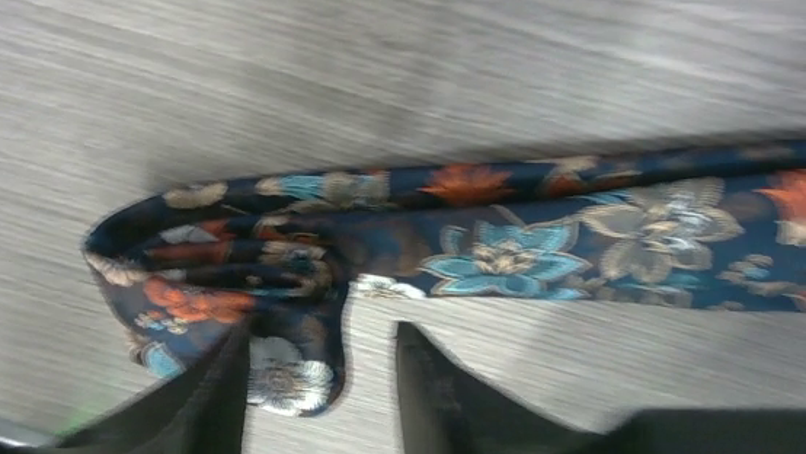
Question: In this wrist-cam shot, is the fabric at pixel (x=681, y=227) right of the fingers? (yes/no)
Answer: Yes.

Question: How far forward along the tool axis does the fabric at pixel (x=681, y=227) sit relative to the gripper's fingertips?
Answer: Estimated 0.9 cm.

